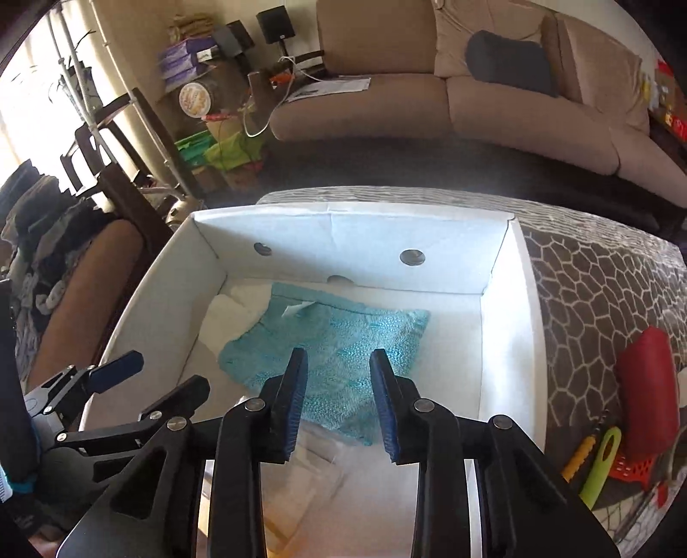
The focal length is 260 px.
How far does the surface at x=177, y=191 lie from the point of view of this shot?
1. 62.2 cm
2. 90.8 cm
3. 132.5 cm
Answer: 2. 90.8 cm
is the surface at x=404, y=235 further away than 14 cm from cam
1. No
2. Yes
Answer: 2. Yes
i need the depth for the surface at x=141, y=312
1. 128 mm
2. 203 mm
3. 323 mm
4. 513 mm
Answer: 2. 203 mm
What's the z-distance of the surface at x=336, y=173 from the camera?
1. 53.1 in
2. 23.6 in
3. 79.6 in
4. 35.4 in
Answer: 4. 35.4 in
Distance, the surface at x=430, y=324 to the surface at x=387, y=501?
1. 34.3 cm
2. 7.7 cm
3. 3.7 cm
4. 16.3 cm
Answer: 4. 16.3 cm
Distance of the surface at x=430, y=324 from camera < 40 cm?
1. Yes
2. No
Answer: 1. Yes
